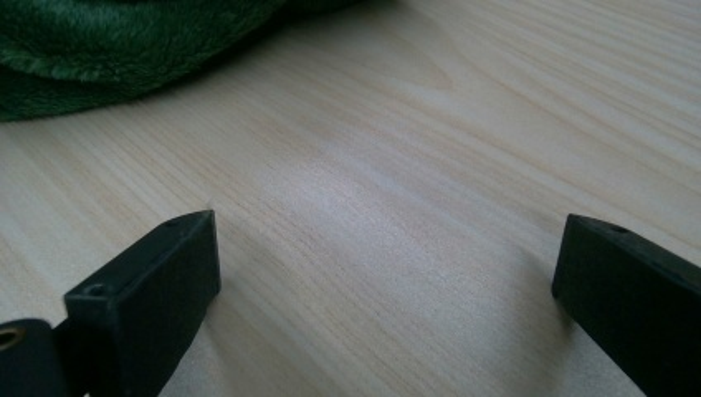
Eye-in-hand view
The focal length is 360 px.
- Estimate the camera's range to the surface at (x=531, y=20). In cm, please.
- In camera coordinates, the surface at (x=531, y=20) has a depth of 15.0 centimeters.
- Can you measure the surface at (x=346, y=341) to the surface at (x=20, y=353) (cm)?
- From the surface at (x=346, y=341) to the surface at (x=20, y=353) it is 6.5 centimeters.
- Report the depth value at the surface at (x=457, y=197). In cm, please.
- The camera is separated from the surface at (x=457, y=197) by 11.2 centimeters.
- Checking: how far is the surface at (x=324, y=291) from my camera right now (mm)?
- From where the picture was taken, the surface at (x=324, y=291) is about 99 millimeters away.
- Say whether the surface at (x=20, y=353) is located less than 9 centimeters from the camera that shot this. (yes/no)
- yes
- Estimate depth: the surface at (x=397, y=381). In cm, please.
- The surface at (x=397, y=381) is at a depth of 8.9 centimeters.
